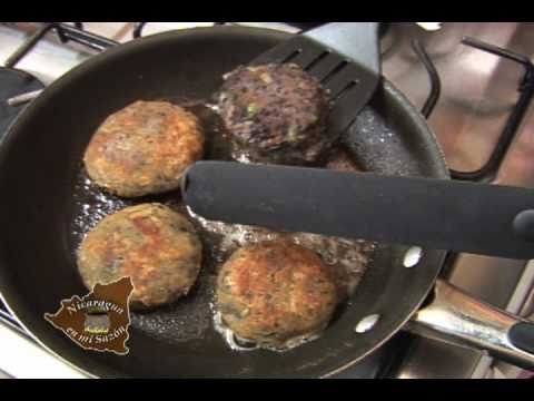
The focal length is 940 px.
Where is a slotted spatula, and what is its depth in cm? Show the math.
Location: (336, 65)
Edge pixels: (293, 38), (375, 89)
Span in pixels = √((375 - 293)² + (89 - 38)²) = 97 px
Real span ≈ 6.6 cm
Depth = focal length × real span / span in pixels = 940 × 6.6 / 97 = 64.0 cm
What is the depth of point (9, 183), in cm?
61.5
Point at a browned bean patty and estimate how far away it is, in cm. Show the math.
Location: (142, 253)
Edge pixels: (79, 250), (201, 257)
Span in pixels = √((201 - 79)² + (257 - 250)²) = 122 px
Real span ≈ 7.6 cm
Depth = focal length × real span / span in pixels = 940 × 7.6 / 122 = 58.6 cm
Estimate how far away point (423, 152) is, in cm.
61.8
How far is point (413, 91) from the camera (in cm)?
68.8
